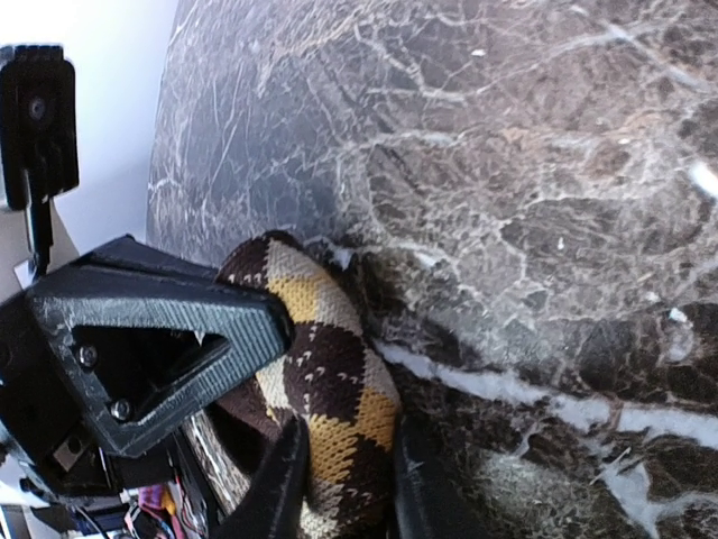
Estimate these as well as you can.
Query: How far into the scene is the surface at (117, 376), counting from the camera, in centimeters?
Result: 10.5 cm
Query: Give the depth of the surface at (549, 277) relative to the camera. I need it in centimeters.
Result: 6.5 cm
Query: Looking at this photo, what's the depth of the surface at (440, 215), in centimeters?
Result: 8.5 cm
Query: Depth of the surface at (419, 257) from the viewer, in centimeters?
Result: 9.1 cm
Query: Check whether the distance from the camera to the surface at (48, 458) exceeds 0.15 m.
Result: nope
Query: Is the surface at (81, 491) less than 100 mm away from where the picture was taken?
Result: nope
